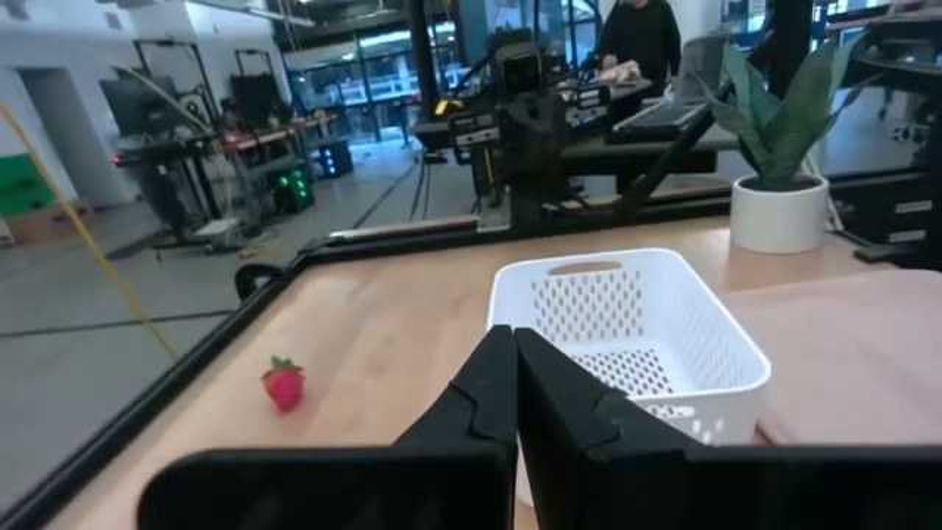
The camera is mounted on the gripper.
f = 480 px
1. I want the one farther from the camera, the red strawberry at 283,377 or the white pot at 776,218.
white pot
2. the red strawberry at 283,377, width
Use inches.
1.4
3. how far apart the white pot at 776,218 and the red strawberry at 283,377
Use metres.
0.528
